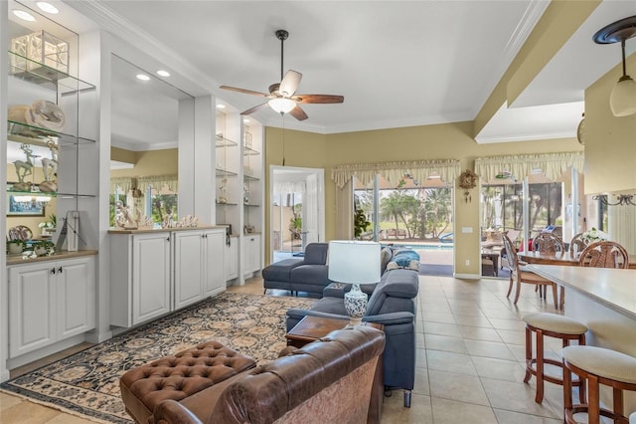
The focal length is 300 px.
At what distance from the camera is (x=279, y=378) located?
83cm

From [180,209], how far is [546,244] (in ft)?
19.5

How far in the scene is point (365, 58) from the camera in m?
4.07

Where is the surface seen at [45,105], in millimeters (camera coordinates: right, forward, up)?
(-2626, 2893, 1028)

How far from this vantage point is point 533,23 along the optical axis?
3123mm

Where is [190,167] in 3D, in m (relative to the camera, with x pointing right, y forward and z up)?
(-2.08, 4.89, 0.72)

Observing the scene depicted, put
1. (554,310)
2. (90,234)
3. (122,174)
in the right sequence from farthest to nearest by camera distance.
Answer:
(122,174) → (554,310) → (90,234)

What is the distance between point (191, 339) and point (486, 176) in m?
5.93

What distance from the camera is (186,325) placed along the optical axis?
3.59 metres

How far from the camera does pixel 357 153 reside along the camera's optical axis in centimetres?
704

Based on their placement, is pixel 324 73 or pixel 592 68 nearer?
pixel 592 68

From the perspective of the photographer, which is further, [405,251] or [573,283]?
[405,251]

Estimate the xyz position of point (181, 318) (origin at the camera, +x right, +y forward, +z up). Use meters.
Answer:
(-1.75, 3.86, -1.36)

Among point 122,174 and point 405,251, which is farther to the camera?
point 122,174

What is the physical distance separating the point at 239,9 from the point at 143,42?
135 cm

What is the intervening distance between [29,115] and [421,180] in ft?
20.2

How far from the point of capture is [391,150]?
22.2 ft

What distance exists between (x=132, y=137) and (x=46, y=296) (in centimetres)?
402

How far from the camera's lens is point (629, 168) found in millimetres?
2363

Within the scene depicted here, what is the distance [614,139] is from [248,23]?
3.66 m

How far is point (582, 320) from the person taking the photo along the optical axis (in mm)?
2279

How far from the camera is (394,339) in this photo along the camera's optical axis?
2.07m

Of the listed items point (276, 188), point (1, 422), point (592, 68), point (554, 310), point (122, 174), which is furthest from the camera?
point (276, 188)
